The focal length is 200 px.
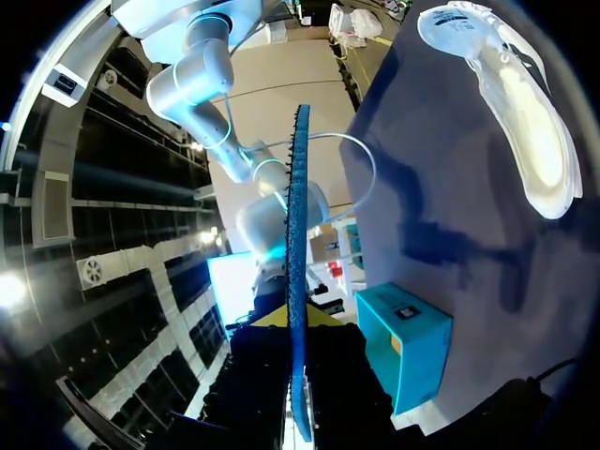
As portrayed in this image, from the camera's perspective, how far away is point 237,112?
195.7cm

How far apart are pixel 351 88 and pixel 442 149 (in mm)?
2397

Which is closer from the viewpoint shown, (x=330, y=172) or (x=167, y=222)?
(x=330, y=172)

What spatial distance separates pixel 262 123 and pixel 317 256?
158.4 centimetres

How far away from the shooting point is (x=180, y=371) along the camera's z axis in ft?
11.970

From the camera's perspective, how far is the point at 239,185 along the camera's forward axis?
6.894 ft

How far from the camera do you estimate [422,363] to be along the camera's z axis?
0.997ft

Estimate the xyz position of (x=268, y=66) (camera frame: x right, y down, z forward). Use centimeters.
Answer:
(-38.0, -209.5, 188.1)

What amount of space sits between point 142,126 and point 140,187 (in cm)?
182.0

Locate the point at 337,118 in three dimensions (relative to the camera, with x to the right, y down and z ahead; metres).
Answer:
(0.457, -1.311, 2.052)

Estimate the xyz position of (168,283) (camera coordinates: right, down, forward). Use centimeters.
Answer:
(-341.5, 141.8, 426.7)

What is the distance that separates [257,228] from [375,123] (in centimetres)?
48.2

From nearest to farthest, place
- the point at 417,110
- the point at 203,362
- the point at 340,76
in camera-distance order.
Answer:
1. the point at 417,110
2. the point at 340,76
3. the point at 203,362

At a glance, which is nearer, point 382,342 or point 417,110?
point 417,110

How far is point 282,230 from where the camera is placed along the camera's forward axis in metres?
0.364

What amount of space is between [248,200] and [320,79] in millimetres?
1782

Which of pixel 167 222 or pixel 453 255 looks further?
pixel 167 222

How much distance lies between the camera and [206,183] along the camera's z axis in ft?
20.874

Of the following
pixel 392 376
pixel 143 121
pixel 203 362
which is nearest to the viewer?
pixel 392 376

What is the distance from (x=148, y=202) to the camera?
13.071 feet

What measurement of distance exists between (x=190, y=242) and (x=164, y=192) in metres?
1.719

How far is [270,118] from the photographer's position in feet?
6.576

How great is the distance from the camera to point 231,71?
28.7cm
